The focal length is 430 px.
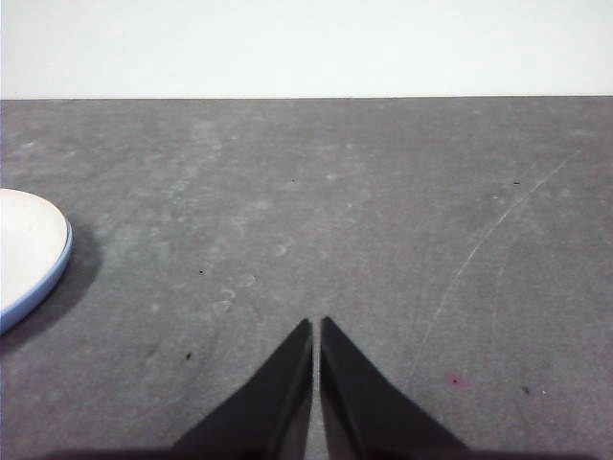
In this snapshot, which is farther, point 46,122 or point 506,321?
point 46,122

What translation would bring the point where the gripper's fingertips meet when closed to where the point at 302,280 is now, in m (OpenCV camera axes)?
(-0.010, 0.009, 0.199)

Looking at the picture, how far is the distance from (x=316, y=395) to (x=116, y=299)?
0.542ft

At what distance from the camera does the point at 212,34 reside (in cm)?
65.5

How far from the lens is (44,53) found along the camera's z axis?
2.285 ft

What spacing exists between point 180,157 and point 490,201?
1.154 ft

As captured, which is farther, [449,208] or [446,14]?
[446,14]

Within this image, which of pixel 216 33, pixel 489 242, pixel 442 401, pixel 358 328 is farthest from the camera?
pixel 216 33

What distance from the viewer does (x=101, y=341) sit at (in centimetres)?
27.9

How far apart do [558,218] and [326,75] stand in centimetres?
41.8

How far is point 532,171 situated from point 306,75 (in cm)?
37.1

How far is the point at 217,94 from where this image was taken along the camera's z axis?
70.6 centimetres

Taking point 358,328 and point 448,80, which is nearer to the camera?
point 358,328

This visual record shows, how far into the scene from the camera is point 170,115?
656 millimetres

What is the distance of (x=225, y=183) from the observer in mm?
460

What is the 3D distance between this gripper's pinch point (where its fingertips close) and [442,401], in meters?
0.15

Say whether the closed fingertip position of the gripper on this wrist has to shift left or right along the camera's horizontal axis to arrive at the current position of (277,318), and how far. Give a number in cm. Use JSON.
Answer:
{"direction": "left", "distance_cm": 2.6}

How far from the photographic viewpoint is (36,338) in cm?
28.2

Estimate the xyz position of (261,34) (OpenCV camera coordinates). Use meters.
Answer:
(-0.079, -0.291, 0.648)

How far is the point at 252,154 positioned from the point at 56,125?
331 mm

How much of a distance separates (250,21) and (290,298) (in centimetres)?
49.3

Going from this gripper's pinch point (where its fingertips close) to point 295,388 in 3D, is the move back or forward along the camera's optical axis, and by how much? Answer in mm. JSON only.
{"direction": "back", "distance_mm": 37}

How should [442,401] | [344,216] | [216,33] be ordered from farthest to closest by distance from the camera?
1. [216,33]
2. [344,216]
3. [442,401]

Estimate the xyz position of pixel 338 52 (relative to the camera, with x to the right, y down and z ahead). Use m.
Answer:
(0.037, -0.265, 0.651)

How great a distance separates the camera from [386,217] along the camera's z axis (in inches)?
15.47

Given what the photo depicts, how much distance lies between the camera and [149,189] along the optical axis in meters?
0.46

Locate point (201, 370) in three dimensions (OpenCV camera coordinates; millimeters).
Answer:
(-67, 84, 257)
